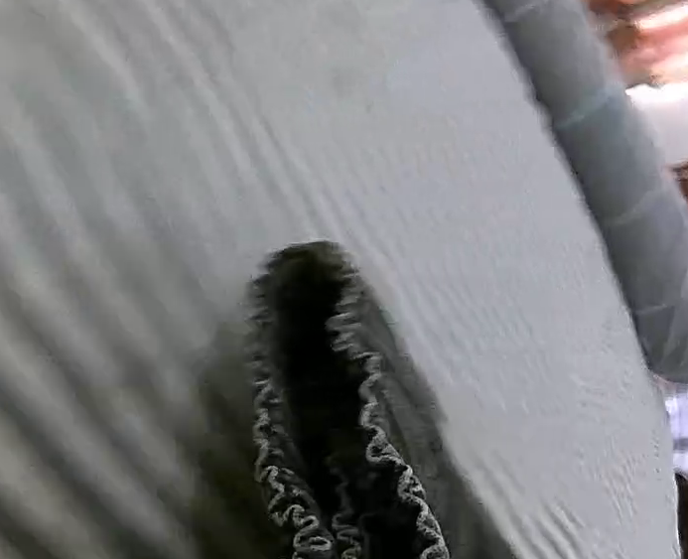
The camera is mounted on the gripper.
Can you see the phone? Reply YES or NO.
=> NO
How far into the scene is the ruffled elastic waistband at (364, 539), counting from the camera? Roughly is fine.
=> about 10 cm
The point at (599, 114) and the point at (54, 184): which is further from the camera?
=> the point at (599, 114)
